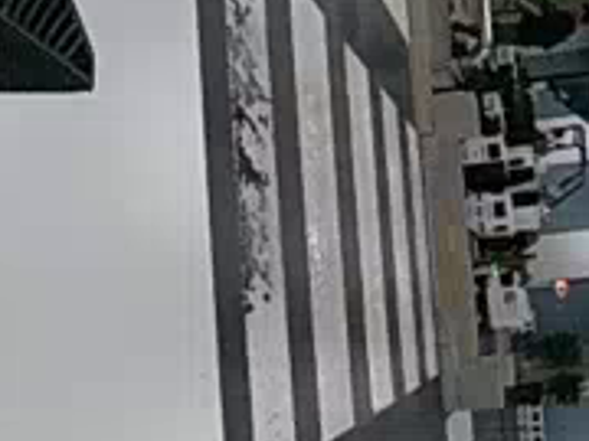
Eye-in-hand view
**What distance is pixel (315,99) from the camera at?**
3.69 metres

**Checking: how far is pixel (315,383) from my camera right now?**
3.20 metres

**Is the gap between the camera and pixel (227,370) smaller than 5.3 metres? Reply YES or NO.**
YES

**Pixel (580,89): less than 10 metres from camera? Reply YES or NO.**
YES

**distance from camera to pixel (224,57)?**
2.63 metres

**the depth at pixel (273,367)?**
2.76 metres

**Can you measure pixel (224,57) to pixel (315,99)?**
1.12 metres

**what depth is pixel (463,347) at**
6.96 metres

